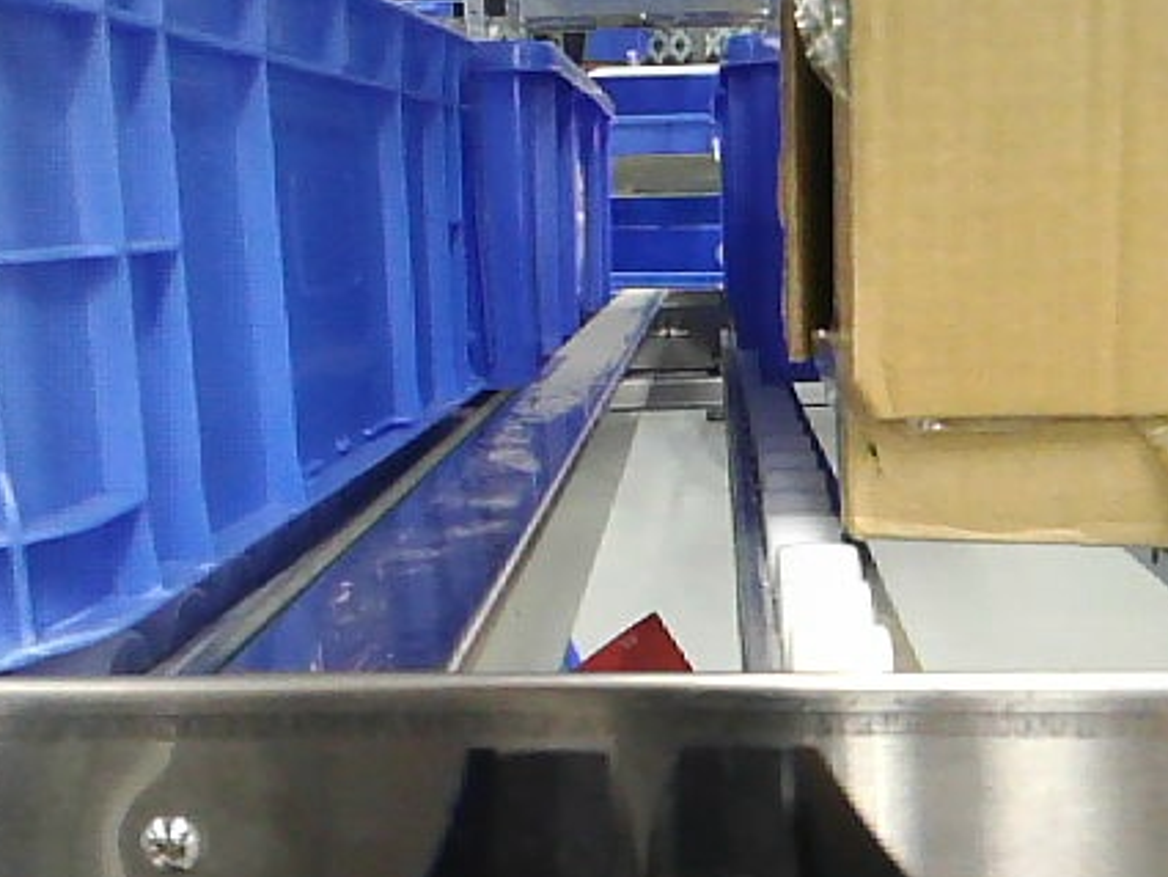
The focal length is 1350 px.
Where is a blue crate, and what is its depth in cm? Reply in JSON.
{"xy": [141, 295], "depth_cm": 30.6}
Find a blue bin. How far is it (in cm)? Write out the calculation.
Position in the image: (540, 116)
Edges: (540, 45), (540, 367)
Size in pixels = 367 − 45 = 322 px
Real size ≈ 16.5 cm
Distance from the camera = focal length × real size / size in pixels = 1350 × 16.5 / 322 = 69.2 cm
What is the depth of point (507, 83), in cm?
68.1
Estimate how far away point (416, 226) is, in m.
0.565
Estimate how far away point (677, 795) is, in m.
0.104
